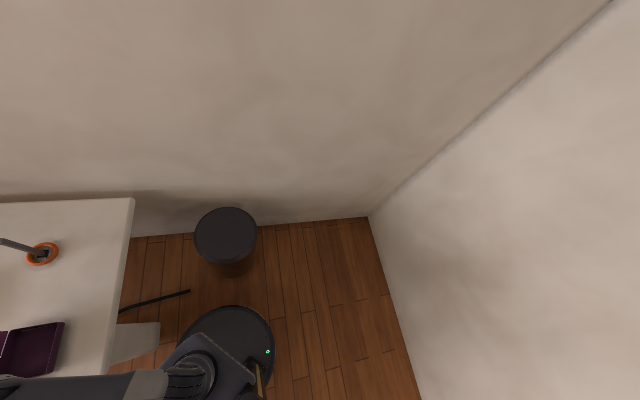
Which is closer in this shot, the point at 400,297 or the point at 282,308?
the point at 282,308

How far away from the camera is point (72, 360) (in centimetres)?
80.8

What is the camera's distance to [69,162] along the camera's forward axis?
3.045ft

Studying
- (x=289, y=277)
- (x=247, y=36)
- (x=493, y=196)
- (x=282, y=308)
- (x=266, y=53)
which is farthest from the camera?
(x=289, y=277)

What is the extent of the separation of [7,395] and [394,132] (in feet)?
4.654

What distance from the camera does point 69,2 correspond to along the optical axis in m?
0.508

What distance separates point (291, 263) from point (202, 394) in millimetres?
1237

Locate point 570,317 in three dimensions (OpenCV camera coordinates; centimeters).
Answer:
(98.4, 46.2, 89.1)

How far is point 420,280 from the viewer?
5.452 ft

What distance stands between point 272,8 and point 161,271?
180.6cm

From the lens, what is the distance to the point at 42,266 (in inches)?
35.46

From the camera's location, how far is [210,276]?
67.94 inches

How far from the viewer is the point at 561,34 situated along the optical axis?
82.5 cm

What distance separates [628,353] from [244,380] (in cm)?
131.4

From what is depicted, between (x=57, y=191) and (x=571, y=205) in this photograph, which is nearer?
(x=571, y=205)

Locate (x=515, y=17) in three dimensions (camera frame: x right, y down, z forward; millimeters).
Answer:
(634, -592, 735)

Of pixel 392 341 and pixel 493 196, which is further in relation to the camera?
pixel 392 341

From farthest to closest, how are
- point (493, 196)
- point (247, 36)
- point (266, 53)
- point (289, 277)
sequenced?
point (289, 277) > point (493, 196) > point (266, 53) > point (247, 36)

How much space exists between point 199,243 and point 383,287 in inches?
61.54

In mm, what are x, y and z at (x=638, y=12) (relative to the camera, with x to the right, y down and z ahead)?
(984, -579, 701)

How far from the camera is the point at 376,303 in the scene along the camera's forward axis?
77.17 inches

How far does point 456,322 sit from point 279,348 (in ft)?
3.933

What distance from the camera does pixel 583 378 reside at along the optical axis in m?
0.865
